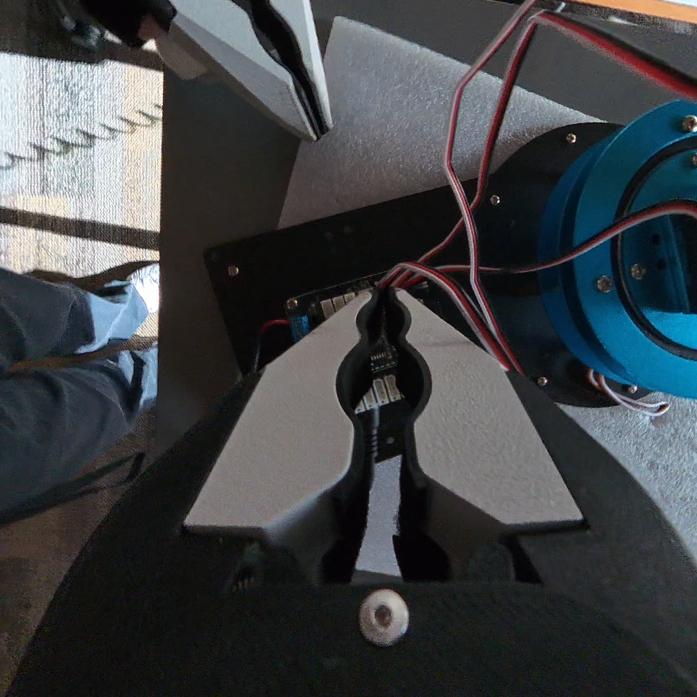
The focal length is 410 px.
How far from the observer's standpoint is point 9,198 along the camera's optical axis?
119.9 centimetres

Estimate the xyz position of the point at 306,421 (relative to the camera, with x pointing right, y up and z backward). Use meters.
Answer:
(-0.007, -0.014, -0.085)

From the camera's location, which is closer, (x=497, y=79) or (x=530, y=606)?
(x=530, y=606)

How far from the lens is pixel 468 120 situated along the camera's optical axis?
212mm

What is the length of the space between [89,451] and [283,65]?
65.0 cm

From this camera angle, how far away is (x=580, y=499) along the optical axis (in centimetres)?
6.5

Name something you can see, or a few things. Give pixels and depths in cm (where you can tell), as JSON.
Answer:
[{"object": "board", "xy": [334, 305]}, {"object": "foam sheet", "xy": [377, 93], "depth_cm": 20.9}]

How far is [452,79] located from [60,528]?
1.518 meters

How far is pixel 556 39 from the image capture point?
21.4cm

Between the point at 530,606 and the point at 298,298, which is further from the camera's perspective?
the point at 298,298

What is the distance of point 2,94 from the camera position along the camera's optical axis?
116.9 cm

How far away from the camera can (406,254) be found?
21.3 cm

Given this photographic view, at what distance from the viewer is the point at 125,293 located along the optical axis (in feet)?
3.474

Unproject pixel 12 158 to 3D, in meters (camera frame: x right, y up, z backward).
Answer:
(-0.886, 0.516, -1.189)

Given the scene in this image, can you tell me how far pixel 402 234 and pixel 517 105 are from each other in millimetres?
98

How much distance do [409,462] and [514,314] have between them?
0.170 metres

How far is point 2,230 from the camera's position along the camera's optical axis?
1.208 meters
